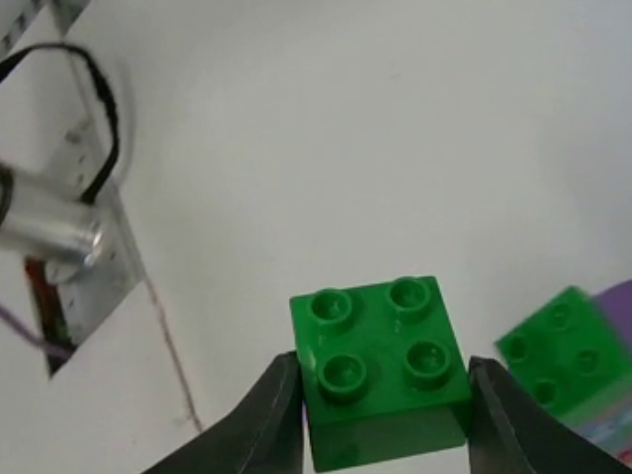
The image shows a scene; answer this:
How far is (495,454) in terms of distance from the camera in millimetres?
104

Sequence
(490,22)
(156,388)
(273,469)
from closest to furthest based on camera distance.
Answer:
1. (273,469)
2. (490,22)
3. (156,388)

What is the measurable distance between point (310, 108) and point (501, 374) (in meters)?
0.390

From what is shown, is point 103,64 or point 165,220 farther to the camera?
point 103,64

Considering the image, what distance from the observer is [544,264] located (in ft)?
1.161

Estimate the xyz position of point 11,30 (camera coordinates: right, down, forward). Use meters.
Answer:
(-0.337, -0.230, 0.859)

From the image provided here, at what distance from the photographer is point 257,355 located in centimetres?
47.0

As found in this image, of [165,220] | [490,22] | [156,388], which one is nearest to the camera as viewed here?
[490,22]

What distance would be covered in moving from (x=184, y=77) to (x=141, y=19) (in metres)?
0.109

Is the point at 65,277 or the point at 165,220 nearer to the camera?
the point at 165,220

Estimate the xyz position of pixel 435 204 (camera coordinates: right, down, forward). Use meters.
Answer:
(0.068, -0.019, 0.410)

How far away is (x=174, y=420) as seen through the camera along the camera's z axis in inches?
19.66

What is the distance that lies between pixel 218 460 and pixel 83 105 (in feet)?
2.120

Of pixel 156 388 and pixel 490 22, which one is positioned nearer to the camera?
pixel 490 22

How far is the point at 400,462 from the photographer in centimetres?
37.9

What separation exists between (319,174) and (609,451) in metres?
0.276

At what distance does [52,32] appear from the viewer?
778 mm

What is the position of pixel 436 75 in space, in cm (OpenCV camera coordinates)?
(7.4, -9.7, 43.5)

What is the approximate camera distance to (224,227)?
20.70 inches

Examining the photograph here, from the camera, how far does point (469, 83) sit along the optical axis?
0.417 metres

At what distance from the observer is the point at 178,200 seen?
0.571m

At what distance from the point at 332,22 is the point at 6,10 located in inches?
19.66
